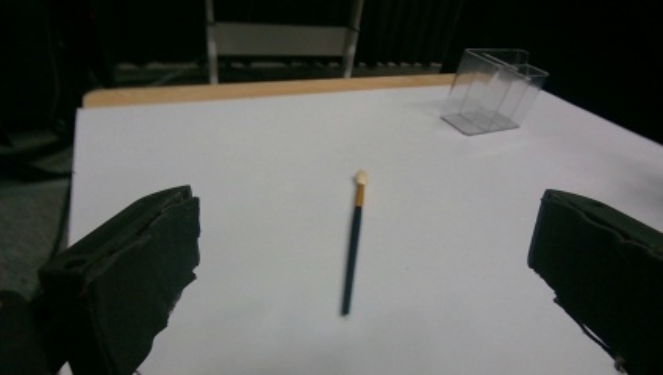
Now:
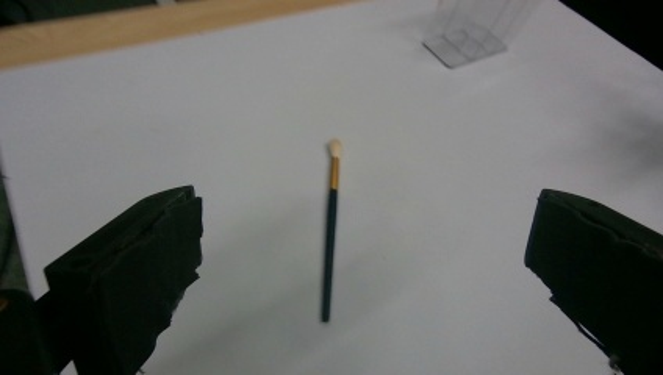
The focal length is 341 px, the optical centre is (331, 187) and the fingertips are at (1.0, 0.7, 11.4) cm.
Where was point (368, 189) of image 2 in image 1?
[391, 212]
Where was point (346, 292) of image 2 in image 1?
[367, 293]
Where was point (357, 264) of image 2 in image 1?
[378, 268]
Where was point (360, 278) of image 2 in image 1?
[382, 282]
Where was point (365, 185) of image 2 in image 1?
[388, 208]
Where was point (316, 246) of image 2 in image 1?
[339, 250]
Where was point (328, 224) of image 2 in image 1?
[352, 233]
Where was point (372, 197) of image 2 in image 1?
[396, 218]
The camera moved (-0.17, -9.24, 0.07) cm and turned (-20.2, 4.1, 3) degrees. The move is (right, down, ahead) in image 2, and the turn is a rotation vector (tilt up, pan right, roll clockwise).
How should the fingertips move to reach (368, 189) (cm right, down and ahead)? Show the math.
Same point in image 1: (391, 212)
Lens distortion: small
Corrected for the turn = (391, 212) rotated by (20.2, -4.1, -3) degrees = (366, 87)
Parallax in y = 87 - 189 = -102 px
Pixels from centre = 87 - 187 = -100 px
Depth = (focal length · move down - pixels from centre · move ahead) / parallax = (341 · (-9.24) - (-100) · 0.07) / (-102) = (-3150.84 - (-7)) / (-102) = -3143.84 / (-102) = 30.8 cm
Right of the camera = (x - centre x) · depth / focal length = (368 - 331) · 30.8 / 341 = 3.3 cm
Down from the camera = (y - centre y) · depth / focal length = (189 - 187) · 30.8 / 341 = 0.2 cm
From the fingertips = (right, down, depth) - fingertips = (3.3, 0.2, 30.8) - (1.0, 0.7, 11.4) = (2.3, -0.5, 19.4) cm
If I closed now, would that point be between the fingertips? no
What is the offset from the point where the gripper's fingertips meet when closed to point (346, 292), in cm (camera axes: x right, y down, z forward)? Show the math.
Same point in image 1: (367, 293)
Lens distortion: small
Corrected for the turn = (367, 293) rotated by (20.2, -4.1, -3) degrees = (343, 168)
Parallax in y = 168 - 292 = -124 px
Pixels from centre = 168 - 187 = -19 px
Depth = (focal length · move down - pixels from centre · move ahead) / parallax = (341 · (-9.24) - (-19) · 0.07) / (-124) = (-3150.84 - (-1.33)) / (-124) = -3149.51 / (-124) = 25.4 cm
Right of the camera = (x - centre x) · depth / focal length = (346 - 331) · 25.4 / 341 = 1.1 cm
Down from the camera = (y - centre y) · depth / focal length = (292 - 187) · 25.4 / 341 = 7.8 cm
From the fingertips = (right, down, depth) - fingertips = (1.1, 7.8, 25.4) - (1.0, 0.7, 11.4) = (0.1, 7.1, 14.0) cm
If I closed now, would that point be between the fingertips? no
